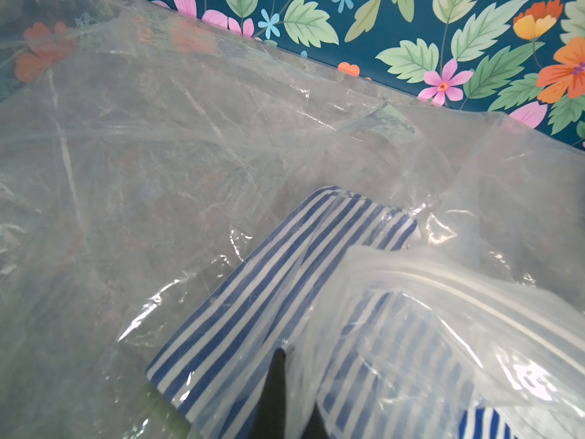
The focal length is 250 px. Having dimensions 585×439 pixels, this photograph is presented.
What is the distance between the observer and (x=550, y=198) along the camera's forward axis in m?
0.28

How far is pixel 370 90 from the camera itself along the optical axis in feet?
1.08

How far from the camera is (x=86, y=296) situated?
0.550ft

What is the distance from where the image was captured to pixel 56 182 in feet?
0.66

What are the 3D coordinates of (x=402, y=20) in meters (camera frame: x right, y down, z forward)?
(0.135, -0.228, 0.296)

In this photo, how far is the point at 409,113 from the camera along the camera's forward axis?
319 mm

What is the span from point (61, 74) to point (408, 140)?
385 mm

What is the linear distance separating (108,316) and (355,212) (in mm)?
193

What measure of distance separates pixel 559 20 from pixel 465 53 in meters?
0.08

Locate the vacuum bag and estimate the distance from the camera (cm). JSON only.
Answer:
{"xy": [141, 152], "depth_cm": 22.5}

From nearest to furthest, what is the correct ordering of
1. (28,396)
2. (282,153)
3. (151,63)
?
1. (28,396)
2. (282,153)
3. (151,63)

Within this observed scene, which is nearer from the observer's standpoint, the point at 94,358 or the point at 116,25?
the point at 94,358

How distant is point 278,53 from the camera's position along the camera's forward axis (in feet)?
1.10

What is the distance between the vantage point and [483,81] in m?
0.32

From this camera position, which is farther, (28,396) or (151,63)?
(151,63)

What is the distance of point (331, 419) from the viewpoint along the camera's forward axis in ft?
0.43

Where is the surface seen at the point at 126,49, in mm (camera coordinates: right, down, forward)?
(-195, -187, 289)

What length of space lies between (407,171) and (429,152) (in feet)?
0.16
